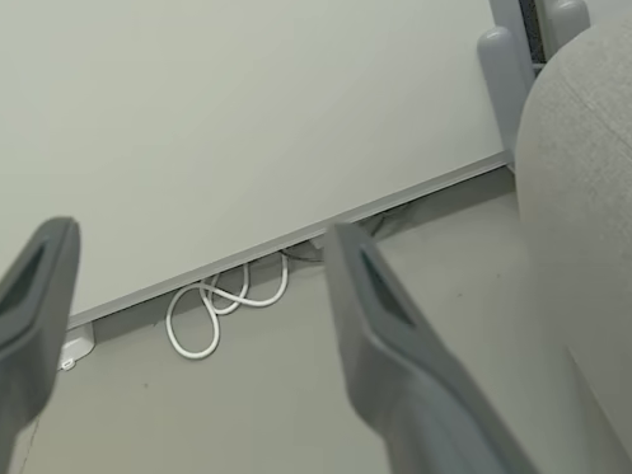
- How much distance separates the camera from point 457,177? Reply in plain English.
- In camera coordinates, point 457,177 has a depth of 0.83 m.
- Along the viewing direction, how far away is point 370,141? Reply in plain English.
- Seen from the camera, point 370,141 lies at a depth of 0.78 m.
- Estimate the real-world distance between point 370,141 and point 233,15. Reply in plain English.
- Measured point to point, point 370,141 and point 233,15 are 0.23 m apart.
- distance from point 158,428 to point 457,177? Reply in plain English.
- As the crow flies, point 158,428 to point 457,177 is 0.50 m.
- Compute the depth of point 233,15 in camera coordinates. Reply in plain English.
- In this image, the depth of point 233,15 is roughly 0.66 m.
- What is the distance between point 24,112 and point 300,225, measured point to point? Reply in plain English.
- The distance of point 24,112 from point 300,225 is about 0.38 m.
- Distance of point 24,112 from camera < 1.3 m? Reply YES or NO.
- YES
